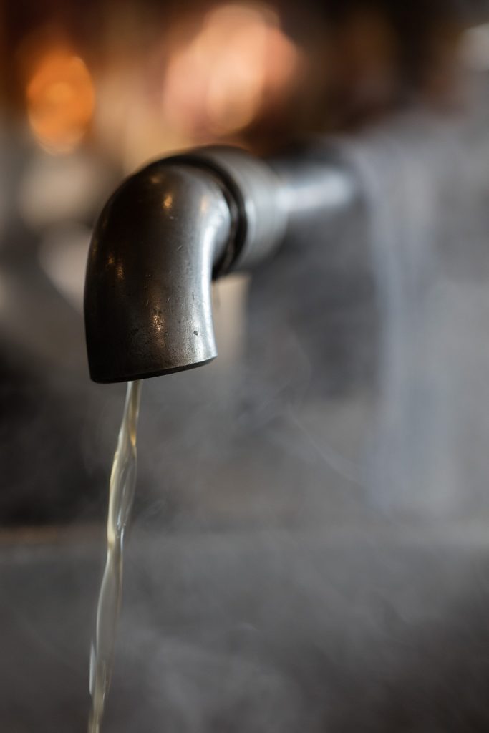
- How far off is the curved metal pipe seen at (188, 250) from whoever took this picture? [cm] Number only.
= 36.0
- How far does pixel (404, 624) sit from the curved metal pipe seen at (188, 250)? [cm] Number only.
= 23.2
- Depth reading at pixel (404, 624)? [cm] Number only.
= 50.6
